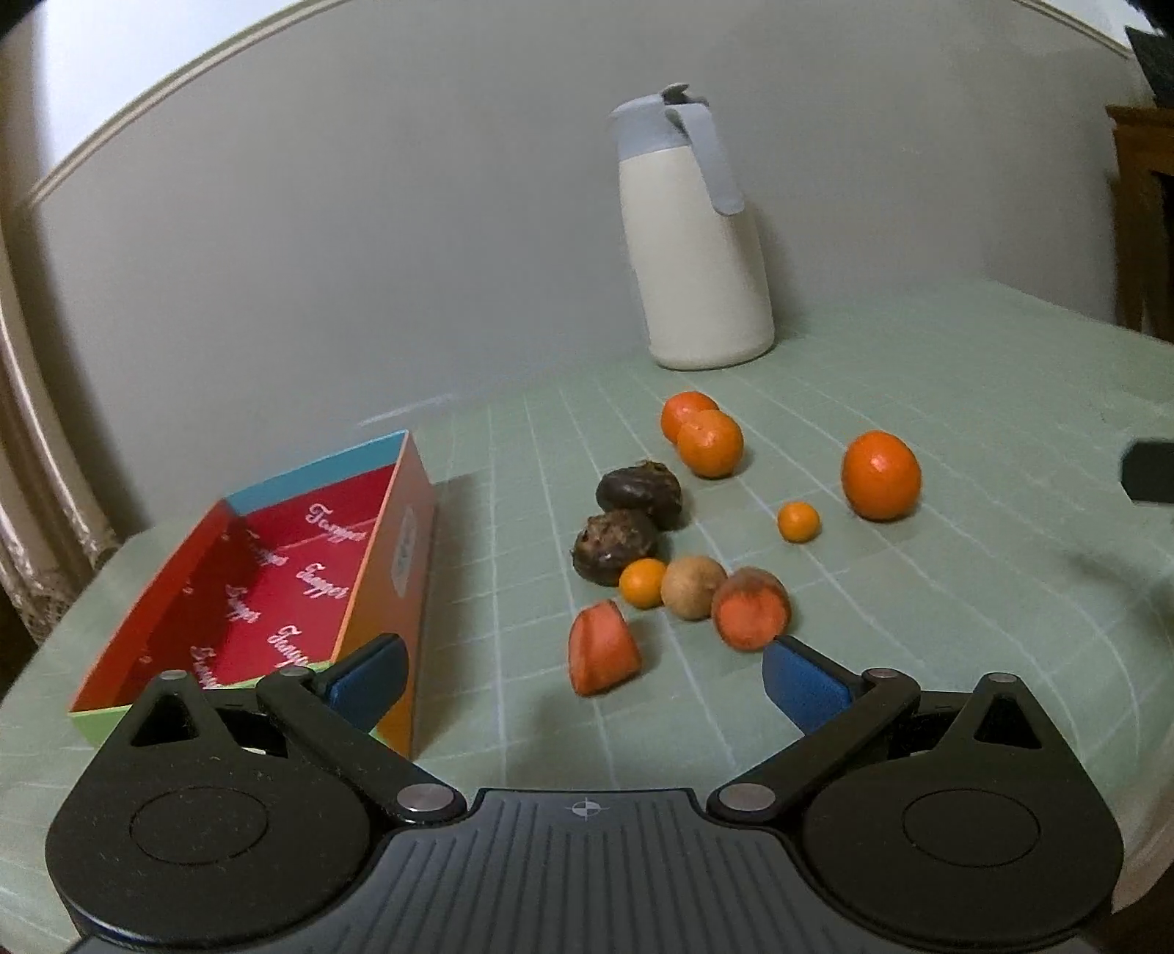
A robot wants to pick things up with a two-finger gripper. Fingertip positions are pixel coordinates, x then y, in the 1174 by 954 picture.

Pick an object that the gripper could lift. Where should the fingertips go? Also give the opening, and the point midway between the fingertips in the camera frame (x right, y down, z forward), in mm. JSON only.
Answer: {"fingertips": [[770, 511], [828, 554]], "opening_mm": 49, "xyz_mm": [104, 12, 258]}

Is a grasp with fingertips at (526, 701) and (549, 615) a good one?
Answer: No

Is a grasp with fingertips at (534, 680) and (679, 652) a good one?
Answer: Yes

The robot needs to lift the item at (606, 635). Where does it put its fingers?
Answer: [[545, 685], [663, 646]]

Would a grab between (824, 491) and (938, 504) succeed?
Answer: Yes

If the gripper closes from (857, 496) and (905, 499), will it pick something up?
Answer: No

